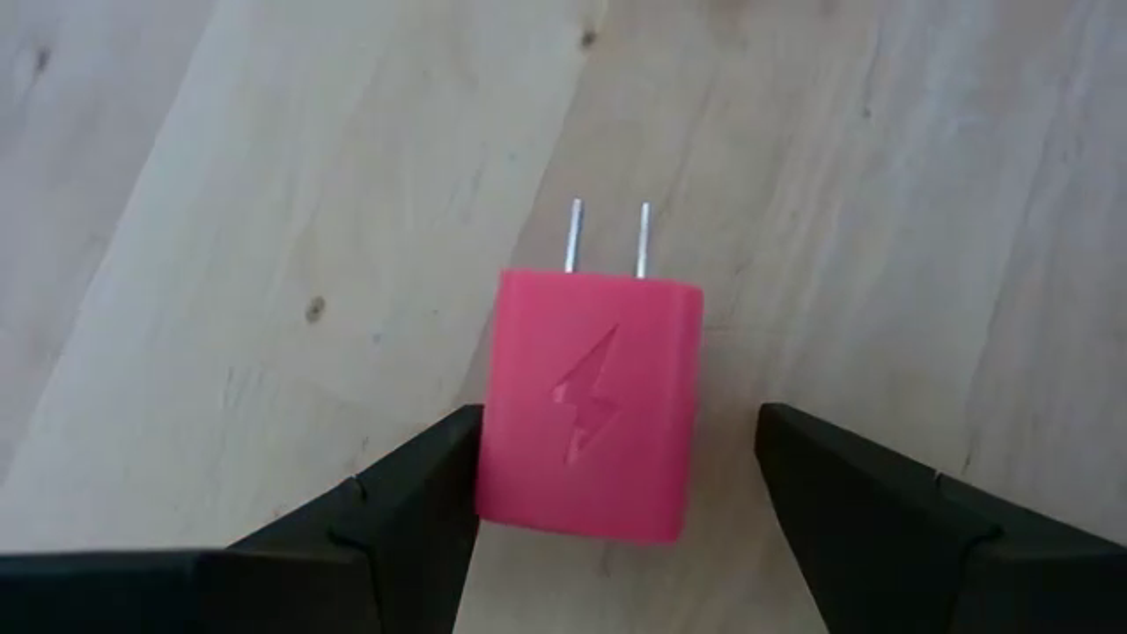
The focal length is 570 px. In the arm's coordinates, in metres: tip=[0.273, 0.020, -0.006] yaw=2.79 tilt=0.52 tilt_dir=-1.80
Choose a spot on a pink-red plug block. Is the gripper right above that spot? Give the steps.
Pink-red plug block: pixel (590, 404)
Where the gripper would land: (620, 423)
Offset right in the picture ≈ -0.005 m
Offset up in the picture ≈ 0.002 m
Picture right, in the arm's axes = (cos(yaw), sin(yaw)) = (cos(2.79), sin(2.79)) = (-0.939, 0.344)
Picture up, in the arm's axes = (-sin(yaw), cos(yaw)) = (-0.344, -0.939)
Move = offset right × picture right + offset up × picture up = -0.005 × (-0.939, 0.344) + 0.002 × (-0.344, -0.939) = (0.004, -0.004) m
Goal = tip + move = (0.273, 0.020) + (0.004, -0.004) = (0.277, 0.016) m
Length of the move = √(0.004² + (-0.004)²) = 0.006 m
Lined up (within 0.02 m)? 0.006 < 0.02, so yes
